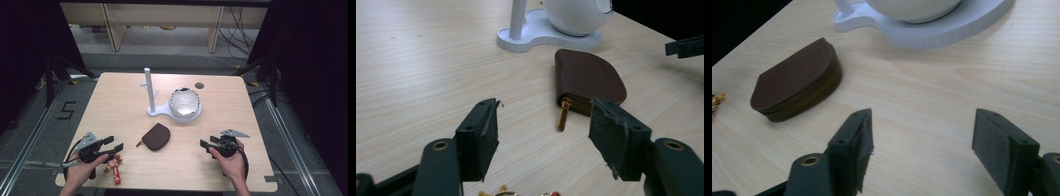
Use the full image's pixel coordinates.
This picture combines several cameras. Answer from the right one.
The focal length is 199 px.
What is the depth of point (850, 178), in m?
0.069
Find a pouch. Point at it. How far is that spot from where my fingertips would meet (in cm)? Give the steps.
Where the fingertips would meet: at (920, 120), depth ≈ 11.2 cm
Pouch: at (796, 79), depth ≈ 21.2 cm
Ahead = object depth - fingertip depth = 21.2 - 11.2 = 10.0 cm
Right of the fingertips ≈ -12.6 cm
Down from the fingertips ≈ -3.8 cm
Straight-line distance = √(ahead² + right² + down²) = √(10.0² + (-12.6)² + (-3.8)²) = 16.5 cm
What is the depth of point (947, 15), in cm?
20.4
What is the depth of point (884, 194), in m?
0.136
